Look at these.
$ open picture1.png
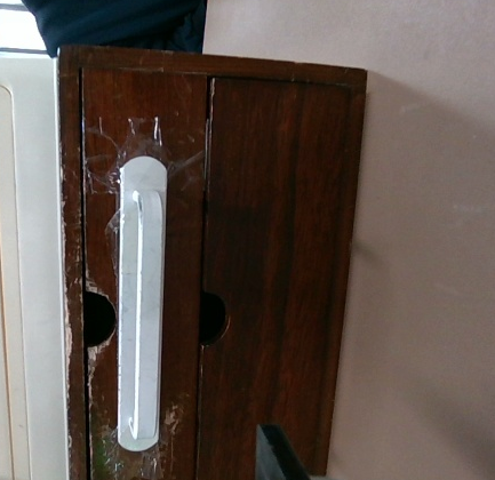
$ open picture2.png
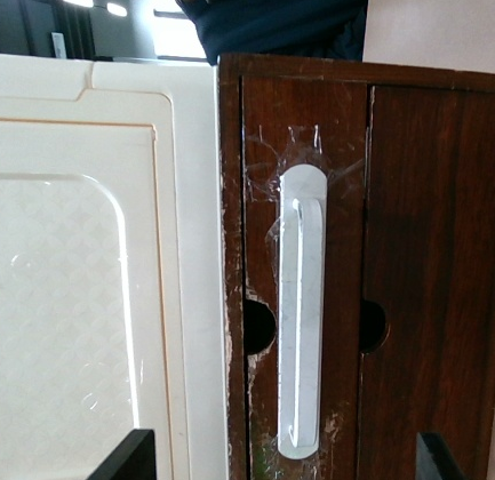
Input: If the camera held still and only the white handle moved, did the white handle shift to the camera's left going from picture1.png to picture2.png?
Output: no
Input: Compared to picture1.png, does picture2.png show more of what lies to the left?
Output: yes
